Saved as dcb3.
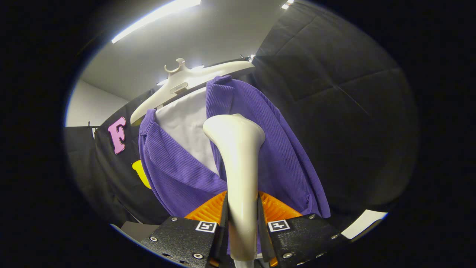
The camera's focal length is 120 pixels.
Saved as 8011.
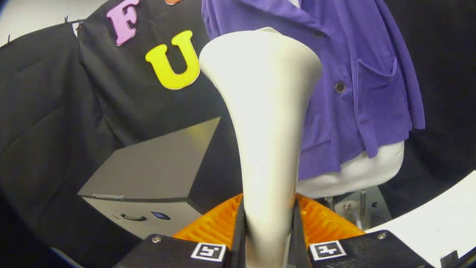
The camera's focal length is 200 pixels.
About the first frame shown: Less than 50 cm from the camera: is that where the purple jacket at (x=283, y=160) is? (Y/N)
Y
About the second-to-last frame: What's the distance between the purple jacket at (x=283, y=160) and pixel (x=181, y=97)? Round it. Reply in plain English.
~27 cm
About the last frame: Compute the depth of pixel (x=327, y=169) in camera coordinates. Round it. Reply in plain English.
Roughly 42 cm.
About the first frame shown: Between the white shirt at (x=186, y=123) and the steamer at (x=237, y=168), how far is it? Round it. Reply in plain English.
About 17 cm, straight-line.
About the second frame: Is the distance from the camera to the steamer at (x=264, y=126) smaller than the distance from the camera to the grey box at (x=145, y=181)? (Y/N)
Y
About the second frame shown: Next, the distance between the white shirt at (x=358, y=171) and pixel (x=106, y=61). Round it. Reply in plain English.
Close to 137 cm.
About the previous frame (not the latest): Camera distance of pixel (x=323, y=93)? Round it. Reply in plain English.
Depth: 48 cm.
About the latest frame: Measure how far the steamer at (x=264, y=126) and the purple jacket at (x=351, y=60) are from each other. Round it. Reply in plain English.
Roughly 30 cm.
